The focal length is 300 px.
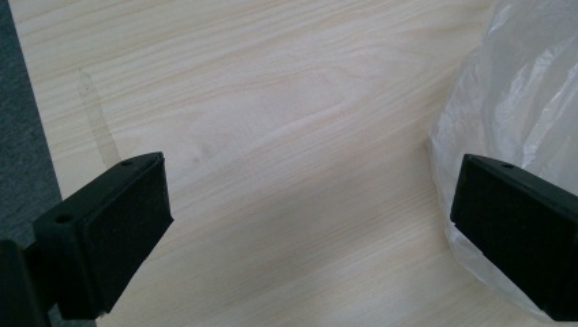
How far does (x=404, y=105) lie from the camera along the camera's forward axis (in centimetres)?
18.7

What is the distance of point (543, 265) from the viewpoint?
0.069 m

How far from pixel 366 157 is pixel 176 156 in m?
0.112

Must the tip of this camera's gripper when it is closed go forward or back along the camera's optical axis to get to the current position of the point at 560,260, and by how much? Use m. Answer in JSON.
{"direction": "back", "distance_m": 0.047}

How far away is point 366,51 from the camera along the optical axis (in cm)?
19.6

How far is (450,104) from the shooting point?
0.596ft

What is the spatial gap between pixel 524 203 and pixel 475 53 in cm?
15.7

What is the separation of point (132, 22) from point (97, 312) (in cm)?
19.3

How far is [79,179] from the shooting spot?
0.166 m

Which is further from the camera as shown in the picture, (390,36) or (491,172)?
(390,36)

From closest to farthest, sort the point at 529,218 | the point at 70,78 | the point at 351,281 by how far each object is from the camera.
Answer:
the point at 529,218 < the point at 351,281 < the point at 70,78

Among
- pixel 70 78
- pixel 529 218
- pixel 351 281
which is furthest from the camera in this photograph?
pixel 70 78

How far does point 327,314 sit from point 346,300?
1.2 cm

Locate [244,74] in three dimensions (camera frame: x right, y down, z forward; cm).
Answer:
(-2.8, -5.7, 18.8)

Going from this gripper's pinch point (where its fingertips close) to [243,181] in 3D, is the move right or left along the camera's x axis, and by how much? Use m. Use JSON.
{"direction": "left", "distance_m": 0.036}

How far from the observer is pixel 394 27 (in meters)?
0.202

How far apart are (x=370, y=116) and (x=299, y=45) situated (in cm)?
6.6

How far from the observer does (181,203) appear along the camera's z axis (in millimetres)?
165

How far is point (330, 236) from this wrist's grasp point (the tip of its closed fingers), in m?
0.066

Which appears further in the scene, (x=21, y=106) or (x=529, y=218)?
(x=21, y=106)

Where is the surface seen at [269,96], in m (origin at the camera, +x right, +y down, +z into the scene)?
(-0.012, -0.042, 0.185)

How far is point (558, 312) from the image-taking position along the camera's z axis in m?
0.066

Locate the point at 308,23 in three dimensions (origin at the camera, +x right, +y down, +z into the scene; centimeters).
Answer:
(1.3, -9.5, 20.0)

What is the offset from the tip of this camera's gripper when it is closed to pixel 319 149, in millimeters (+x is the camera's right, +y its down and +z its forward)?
(8, -11, 65)

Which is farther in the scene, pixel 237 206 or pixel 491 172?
pixel 237 206

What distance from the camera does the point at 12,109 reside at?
831 millimetres

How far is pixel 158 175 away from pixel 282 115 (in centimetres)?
10.7
